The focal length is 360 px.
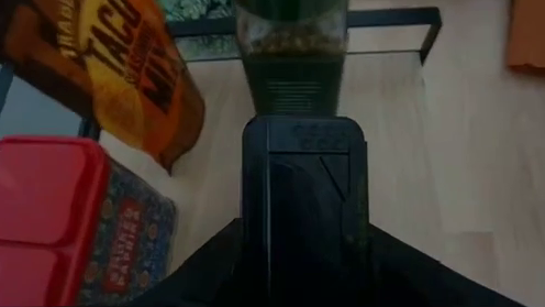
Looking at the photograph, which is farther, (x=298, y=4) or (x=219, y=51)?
(x=219, y=51)

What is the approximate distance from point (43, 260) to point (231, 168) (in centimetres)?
9.6

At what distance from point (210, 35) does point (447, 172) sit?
0.24m

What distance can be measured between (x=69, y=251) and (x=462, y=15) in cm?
42.1

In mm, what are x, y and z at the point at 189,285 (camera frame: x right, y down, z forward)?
(-15, 24, 63)

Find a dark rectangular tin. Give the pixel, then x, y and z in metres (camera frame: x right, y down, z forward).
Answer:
[301, 230], at (0.007, 0.018, 0.081)

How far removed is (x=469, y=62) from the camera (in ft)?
1.19

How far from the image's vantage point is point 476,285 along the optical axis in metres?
0.07

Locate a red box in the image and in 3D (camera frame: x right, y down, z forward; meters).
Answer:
(39,225), at (-0.070, 0.021, 0.104)

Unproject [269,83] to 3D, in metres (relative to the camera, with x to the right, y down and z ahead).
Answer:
(-0.001, -0.029, 0.152)

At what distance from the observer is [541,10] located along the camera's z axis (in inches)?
14.33

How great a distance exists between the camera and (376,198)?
17.1 centimetres

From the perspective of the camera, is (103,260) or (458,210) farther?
(458,210)

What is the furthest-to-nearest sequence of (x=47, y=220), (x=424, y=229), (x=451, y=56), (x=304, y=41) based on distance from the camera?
1. (x=451, y=56)
2. (x=424, y=229)
3. (x=304, y=41)
4. (x=47, y=220)

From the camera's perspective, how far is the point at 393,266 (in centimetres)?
7.3

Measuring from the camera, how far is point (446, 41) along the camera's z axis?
1.226 feet

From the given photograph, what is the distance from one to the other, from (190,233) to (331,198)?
0.11m

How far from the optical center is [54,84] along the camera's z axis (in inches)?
4.42

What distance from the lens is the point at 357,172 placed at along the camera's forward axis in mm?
85
